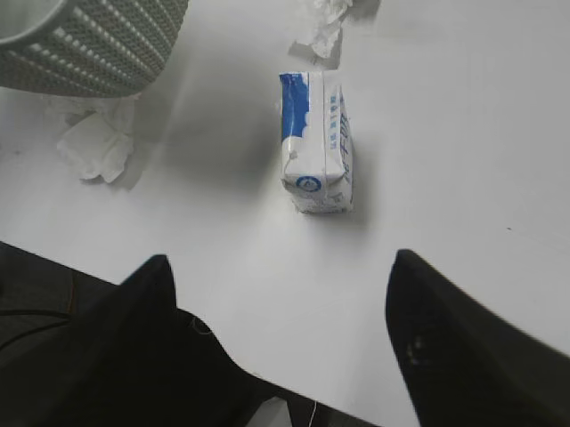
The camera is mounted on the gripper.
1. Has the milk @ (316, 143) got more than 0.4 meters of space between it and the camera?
no
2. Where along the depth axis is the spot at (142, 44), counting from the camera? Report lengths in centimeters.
The spot at (142, 44) sits 22.9 centimeters from the camera.
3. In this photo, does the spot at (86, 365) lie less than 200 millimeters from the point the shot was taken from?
yes
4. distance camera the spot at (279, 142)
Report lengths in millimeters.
From the lens, the spot at (279, 142) is about 332 millimeters away.
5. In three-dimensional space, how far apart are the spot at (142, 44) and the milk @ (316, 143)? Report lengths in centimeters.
The milk @ (316, 143) lies at a distance from the spot at (142, 44) of about 10.5 centimeters.
